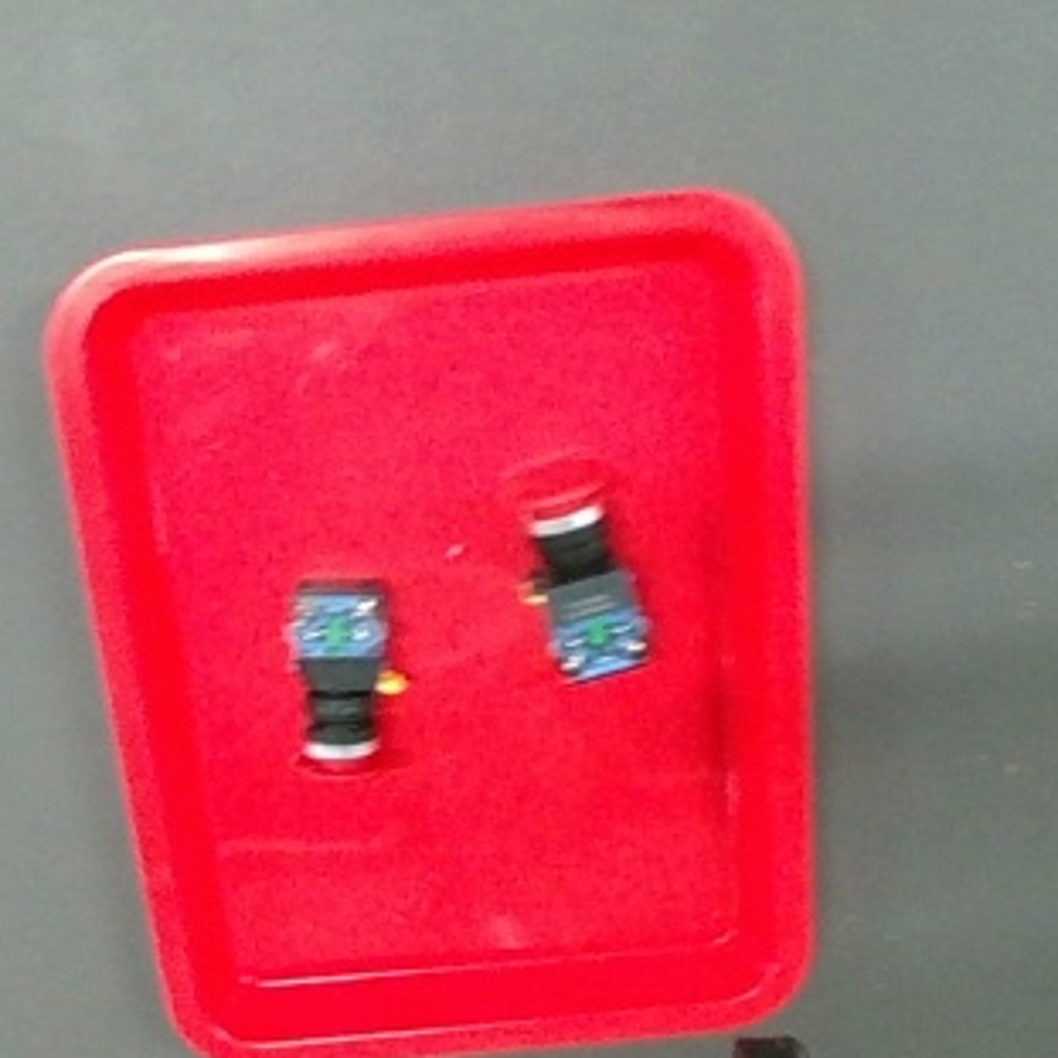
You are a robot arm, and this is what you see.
the red tray at (556, 862)_width (cm): 26.8
the red tray at (556, 862) distance from lens (cm): 55.3
